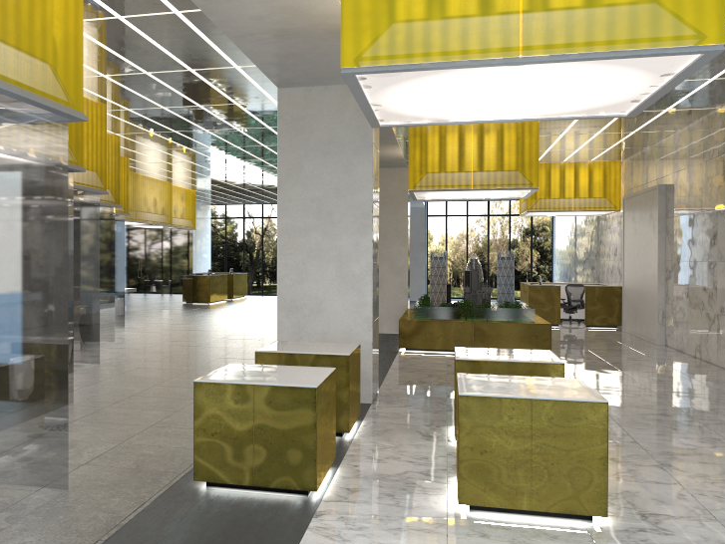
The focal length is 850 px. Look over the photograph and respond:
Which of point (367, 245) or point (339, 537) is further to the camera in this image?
point (367, 245)

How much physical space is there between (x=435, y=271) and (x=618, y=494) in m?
15.6

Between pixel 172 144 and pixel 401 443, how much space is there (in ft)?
54.1

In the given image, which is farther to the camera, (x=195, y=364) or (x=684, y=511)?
(x=195, y=364)

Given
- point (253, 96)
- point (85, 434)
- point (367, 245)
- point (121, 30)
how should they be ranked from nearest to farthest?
point (85, 434)
point (121, 30)
point (367, 245)
point (253, 96)

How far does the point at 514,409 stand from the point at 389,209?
2021cm

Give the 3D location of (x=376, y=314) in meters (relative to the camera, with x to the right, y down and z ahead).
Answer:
(0.20, 0.75, 15.44)

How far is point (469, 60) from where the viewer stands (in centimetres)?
785

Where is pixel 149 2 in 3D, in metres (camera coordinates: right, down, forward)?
(-2.84, -3.66, 11.19)

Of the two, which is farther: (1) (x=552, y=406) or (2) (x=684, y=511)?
(2) (x=684, y=511)

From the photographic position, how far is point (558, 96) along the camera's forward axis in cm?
961

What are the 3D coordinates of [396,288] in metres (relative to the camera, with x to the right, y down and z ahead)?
(1.00, 0.53, 28.37)

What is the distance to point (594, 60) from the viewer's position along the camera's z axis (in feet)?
25.7

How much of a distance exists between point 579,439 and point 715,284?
1483 centimetres

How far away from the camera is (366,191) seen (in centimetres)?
1459

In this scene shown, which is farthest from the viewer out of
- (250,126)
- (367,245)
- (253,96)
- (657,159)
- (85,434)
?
(657,159)

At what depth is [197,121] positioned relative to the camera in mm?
21175

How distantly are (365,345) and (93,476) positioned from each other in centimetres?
644

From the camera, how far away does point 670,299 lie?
26.0 meters

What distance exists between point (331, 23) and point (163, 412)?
6.34 m

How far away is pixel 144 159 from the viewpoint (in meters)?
29.2

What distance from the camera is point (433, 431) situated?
1245 centimetres

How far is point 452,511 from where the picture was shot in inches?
338
